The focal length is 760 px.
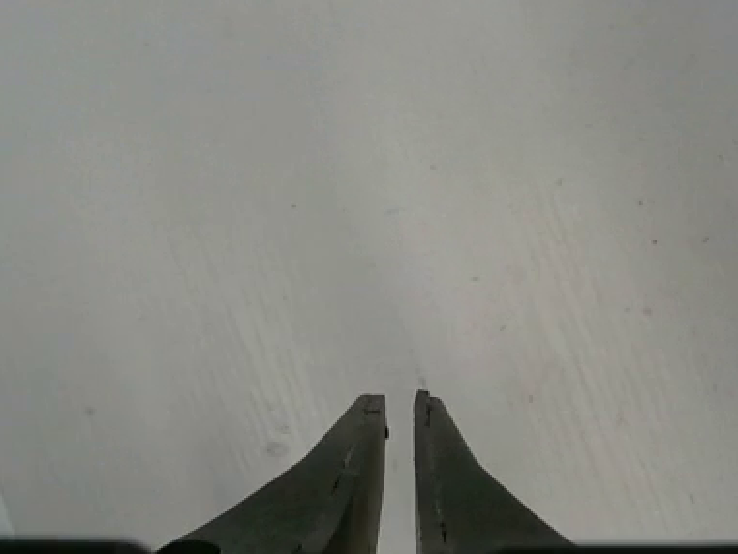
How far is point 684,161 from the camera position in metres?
0.252

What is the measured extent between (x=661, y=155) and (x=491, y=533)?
206 millimetres

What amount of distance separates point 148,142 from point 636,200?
6.68 inches

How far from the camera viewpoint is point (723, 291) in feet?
0.816

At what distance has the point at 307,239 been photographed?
26.6 centimetres

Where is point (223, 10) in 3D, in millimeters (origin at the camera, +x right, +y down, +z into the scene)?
(-50, -92, 273)

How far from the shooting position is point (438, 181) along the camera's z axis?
0.262 metres

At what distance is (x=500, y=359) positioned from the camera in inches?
10.09

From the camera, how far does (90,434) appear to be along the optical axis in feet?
0.891

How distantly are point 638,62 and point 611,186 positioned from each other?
43 mm

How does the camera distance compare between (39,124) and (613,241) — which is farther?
(39,124)

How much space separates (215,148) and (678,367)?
0.176m

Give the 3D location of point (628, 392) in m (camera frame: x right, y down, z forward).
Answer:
(0.089, 0.039, 0.251)

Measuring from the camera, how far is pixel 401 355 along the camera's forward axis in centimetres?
26.0

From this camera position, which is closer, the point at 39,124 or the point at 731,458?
the point at 731,458

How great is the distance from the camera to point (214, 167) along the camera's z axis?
27.1cm

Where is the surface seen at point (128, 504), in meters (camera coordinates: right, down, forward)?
(-0.084, 0.080, 0.269)

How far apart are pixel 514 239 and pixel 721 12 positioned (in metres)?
0.104

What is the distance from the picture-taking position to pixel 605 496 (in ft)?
0.820

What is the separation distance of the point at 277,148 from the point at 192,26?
0.052 metres
